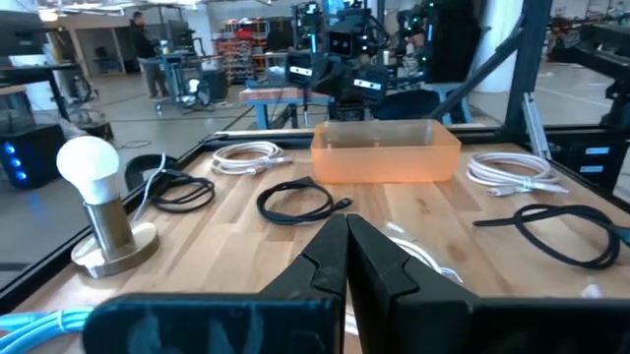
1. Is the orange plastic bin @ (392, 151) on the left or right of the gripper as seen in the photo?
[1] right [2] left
[1] right
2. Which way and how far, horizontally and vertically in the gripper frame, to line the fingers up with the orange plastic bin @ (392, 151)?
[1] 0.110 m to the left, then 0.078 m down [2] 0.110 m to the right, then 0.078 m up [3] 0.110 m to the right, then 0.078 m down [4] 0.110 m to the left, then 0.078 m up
[3] 0.110 m to the right, then 0.078 m down
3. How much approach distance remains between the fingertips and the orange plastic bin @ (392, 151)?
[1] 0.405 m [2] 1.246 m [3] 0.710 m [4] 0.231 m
[1] 0.405 m
